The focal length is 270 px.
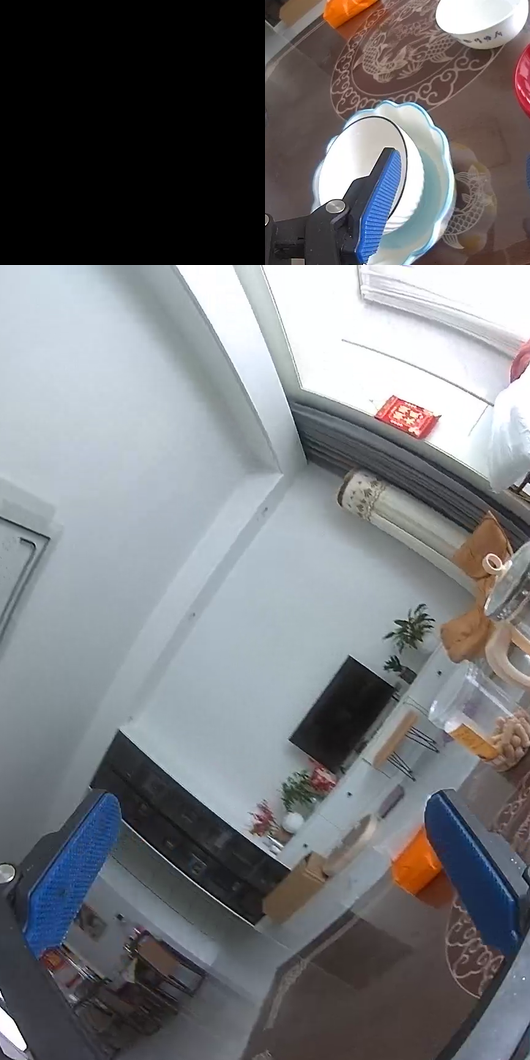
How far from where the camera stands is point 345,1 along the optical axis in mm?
548

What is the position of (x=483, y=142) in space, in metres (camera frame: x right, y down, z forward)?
(0.082, 0.011, 0.252)

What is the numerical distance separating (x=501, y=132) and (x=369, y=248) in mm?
195

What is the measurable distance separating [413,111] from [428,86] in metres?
0.09

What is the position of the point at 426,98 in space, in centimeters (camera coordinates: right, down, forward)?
(3.5, -4.1, 32.4)

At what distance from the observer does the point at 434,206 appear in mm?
242

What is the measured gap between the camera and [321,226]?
0.08 metres

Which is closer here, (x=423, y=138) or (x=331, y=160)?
(x=423, y=138)

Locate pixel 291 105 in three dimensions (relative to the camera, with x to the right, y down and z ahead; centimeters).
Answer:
(-23.8, -5.1, 56.9)

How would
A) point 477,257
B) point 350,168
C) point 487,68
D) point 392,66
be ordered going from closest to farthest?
point 477,257 < point 487,68 < point 350,168 < point 392,66

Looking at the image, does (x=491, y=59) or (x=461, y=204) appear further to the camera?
(x=491, y=59)

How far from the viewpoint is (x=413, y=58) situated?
37.4 cm

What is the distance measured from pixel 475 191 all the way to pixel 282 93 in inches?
22.26

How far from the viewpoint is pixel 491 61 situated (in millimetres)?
284

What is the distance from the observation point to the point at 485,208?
0.733 feet

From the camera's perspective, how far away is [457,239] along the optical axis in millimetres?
228

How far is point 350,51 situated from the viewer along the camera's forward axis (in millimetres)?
503

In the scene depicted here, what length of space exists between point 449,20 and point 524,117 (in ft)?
0.47

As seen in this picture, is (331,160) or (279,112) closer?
(331,160)

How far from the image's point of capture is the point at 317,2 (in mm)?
2645

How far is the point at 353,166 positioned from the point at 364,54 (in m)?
0.24

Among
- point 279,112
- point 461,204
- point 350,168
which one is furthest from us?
point 279,112

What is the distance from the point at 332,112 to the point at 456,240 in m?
0.30
